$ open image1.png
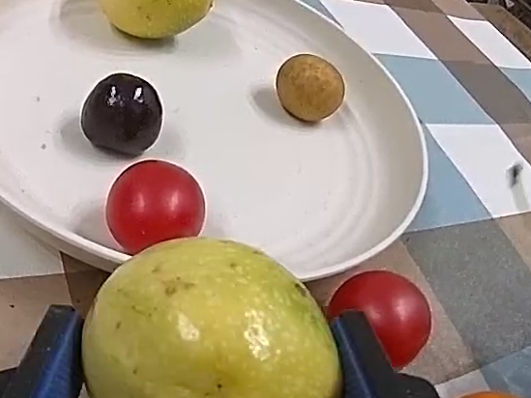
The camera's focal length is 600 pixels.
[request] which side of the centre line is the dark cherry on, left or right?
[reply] Left.
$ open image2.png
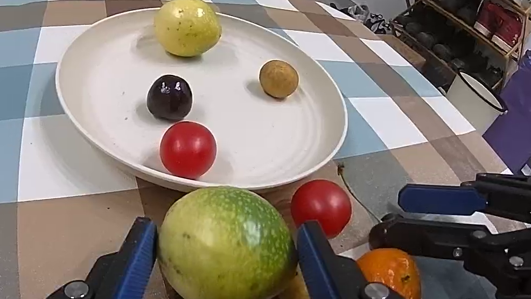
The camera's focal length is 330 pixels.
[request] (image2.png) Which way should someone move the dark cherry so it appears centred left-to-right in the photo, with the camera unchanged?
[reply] Right.
